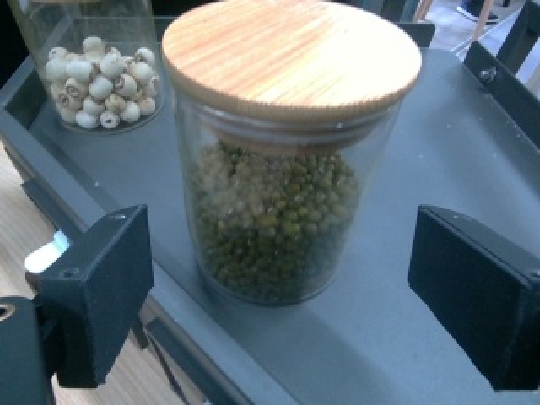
**Question:** From where this photo was taken, how far away is the bean jar located at column 282, row 169? Round it.
**Answer:** It's roughly 10 centimetres from the lens.

**Question:** Determine whether the seed jar located at column 97, row 68 is located at a distance greater than 32 centimetres from the camera. Yes or no?
**Answer:** no

**Question:** Compared with the surface at column 29, row 232, is the surface at column 243, row 206 farther from the camera? Yes or no?
**Answer:** no

